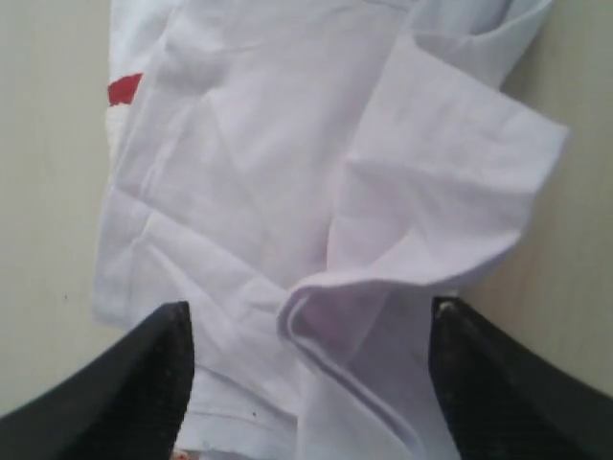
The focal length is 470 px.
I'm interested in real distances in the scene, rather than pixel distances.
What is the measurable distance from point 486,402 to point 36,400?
77 millimetres

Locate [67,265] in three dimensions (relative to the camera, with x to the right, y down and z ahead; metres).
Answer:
(-0.153, 0.037, 0.306)

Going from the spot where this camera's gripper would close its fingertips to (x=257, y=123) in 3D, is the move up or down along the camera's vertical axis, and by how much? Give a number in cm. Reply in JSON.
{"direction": "up", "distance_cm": 6.5}

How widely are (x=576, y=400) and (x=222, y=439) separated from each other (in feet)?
0.760

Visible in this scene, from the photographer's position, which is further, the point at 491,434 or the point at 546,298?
the point at 546,298

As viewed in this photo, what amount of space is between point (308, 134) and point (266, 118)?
0.058ft

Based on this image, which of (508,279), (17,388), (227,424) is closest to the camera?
(508,279)

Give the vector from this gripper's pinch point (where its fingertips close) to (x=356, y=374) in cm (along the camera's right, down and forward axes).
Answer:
(1.7, 2.8, 5.2)

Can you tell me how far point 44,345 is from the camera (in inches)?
12.92

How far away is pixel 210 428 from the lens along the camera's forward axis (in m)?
0.267

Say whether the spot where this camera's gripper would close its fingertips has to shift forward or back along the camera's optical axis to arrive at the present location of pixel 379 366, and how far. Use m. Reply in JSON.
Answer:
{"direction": "forward", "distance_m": 0.051}

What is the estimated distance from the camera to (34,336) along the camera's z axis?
333mm

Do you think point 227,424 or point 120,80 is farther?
point 227,424

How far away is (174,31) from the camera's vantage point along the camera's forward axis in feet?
0.657

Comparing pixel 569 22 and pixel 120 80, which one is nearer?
pixel 569 22

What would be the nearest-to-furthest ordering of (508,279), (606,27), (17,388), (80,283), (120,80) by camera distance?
(606,27) → (508,279) → (120,80) → (80,283) → (17,388)

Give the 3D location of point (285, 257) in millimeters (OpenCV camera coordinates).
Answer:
(-8, 20, 191)

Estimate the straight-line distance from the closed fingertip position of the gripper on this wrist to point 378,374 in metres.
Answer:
0.064

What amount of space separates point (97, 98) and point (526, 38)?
0.736ft

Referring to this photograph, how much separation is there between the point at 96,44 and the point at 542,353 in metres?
0.269

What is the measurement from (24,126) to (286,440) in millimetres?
252

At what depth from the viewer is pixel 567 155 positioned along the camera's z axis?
0.169 meters

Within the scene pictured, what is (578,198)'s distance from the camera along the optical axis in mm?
170

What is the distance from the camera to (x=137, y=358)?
3.45 inches

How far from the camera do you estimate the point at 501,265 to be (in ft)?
0.606

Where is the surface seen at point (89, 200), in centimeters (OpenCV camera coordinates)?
(-13.1, -0.5, 28.8)

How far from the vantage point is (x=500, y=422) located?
0.269 feet
